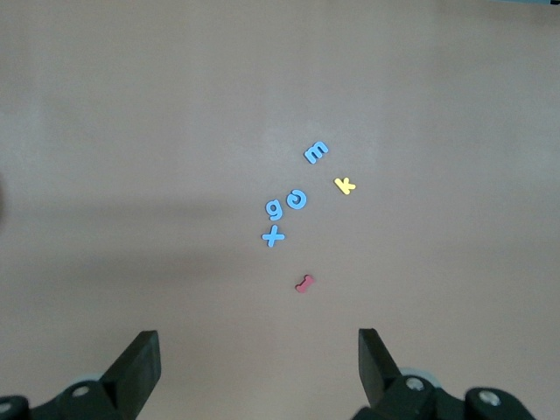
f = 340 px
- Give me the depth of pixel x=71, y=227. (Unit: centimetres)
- 53.6cm.
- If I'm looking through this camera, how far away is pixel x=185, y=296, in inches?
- 22.4in.
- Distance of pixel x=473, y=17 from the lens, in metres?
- 0.573m.
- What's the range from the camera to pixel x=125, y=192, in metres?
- 0.540m.
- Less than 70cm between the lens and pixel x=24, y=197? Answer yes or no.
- Yes.
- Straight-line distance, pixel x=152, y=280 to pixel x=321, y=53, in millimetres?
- 465mm.
